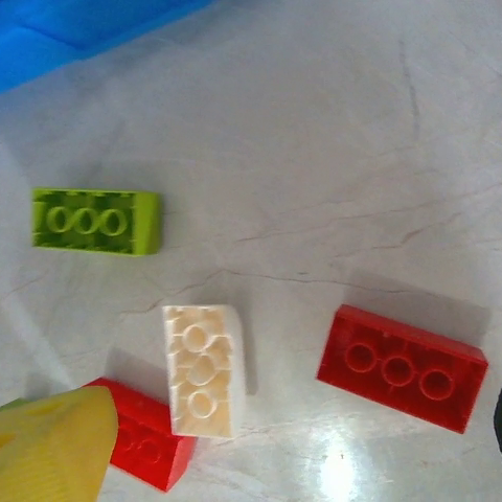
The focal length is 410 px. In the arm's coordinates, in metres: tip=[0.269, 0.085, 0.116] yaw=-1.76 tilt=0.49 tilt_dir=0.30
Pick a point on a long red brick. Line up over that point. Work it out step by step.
Long red brick: pixel (402, 368)
Going straight down, the gripper lands at: (354, 327)
Gap right in the picture ≈ 0.020 m
Gap up in the picture ≈ -0.018 m
Picture right, in the arm's axes = (cos(yaw), sin(yaw)) = (cos(-1.76), sin(-1.76)) = (-0.188, -0.982)
Picture up, in the arm's axes = (-sin(yaw), cos(yaw)) = (0.982, -0.188)
Move = gap right × picture right + gap up × picture up = 0.020 × (-0.188, -0.982) + (-0.018) × (0.982, -0.188) = (-0.021, -0.016) m
Target = tip + move = (0.269, 0.085) + (-0.021, -0.016) = (0.248, 0.069) m
Distance to move = √((-0.021)² + (-0.016)²) = 0.026 m
Already lined up (within 0.02 m)? 0.026 ≥ 0.02, so no
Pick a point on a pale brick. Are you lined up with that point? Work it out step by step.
Pale brick: pixel (207, 368)
Going straight down, the gripper lands at: (354, 327)
Gap right in the picture ≈ -0.070 m
Gap up in the picture ≈ -0.023 m
Picture right, in the arm's axes = (cos(yaw), sin(yaw)) = (cos(-1.76), sin(-1.76)) = (-0.188, -0.982)
Picture up, in the arm's axes = (-sin(yaw), cos(yaw)) = (0.982, -0.188)
Move = gap right × picture right + gap up × picture up = -0.070 × (-0.188, -0.982) + (-0.023) × (0.982, -0.188) = (-0.009, 0.073) m
Target = tip + move = (0.269, 0.085) + (-0.009, 0.073) = (0.260, 0.158) m
Distance to move = √((-0.009)² + 0.073²) = 0.074 m
Lined up (within 0.02 m)? 0.074 ≥ 0.02, so no
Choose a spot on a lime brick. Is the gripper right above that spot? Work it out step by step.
Lime brick: pixel (95, 221)
Going straight down, the gripper lands at: (354, 327)
Gap right in the picture ≈ -0.128 m
Gap up in the picture ≈ 0.048 m
Picture right, in the arm's axes = (cos(yaw), sin(yaw)) = (cos(-1.76), sin(-1.76)) = (-0.188, -0.982)
Picture up, in the arm's axes = (-sin(yaw), cos(yaw)) = (0.982, -0.188)
Move = gap right × picture right + gap up × picture up = -0.128 × (-0.188, -0.982) + 0.048 × (0.982, -0.188) = (0.071, 0.117) m
Target = tip + move = (0.269, 0.085) + (0.071, 0.117) = (0.340, 0.202) m
Distance to move = √(0.071² + 0.117²) = 0.137 m
Lined up (within 0.02 m)? 0.137 ≥ 0.02, so no
